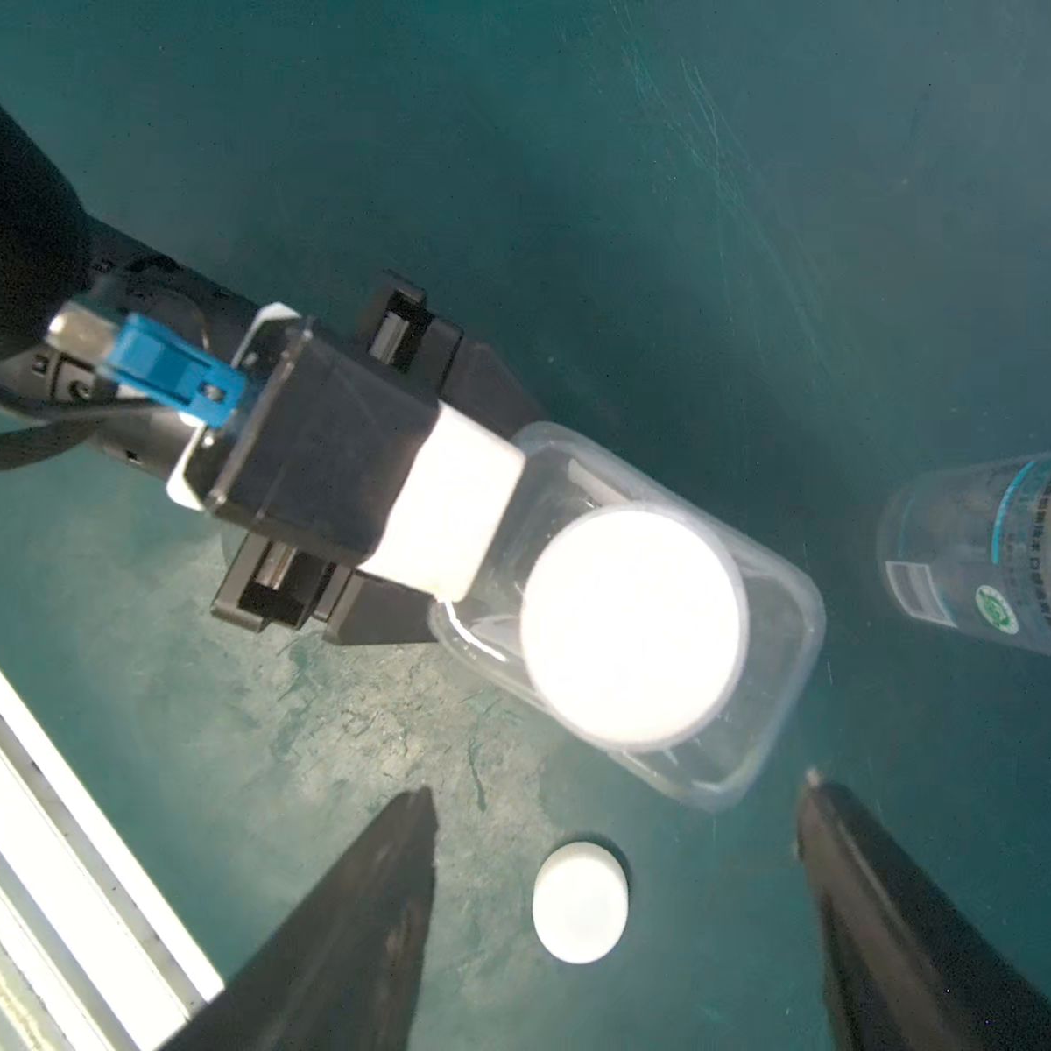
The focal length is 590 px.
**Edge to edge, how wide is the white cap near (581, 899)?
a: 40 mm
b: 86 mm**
a

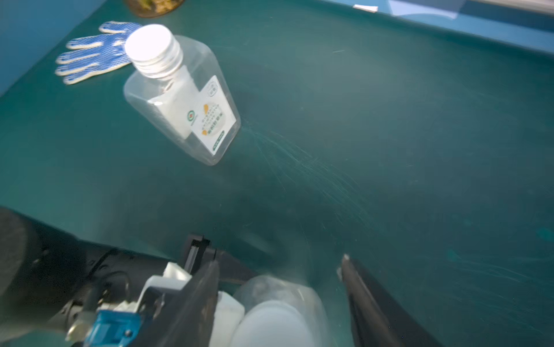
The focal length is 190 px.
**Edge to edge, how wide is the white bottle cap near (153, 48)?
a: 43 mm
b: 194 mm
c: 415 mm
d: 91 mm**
a

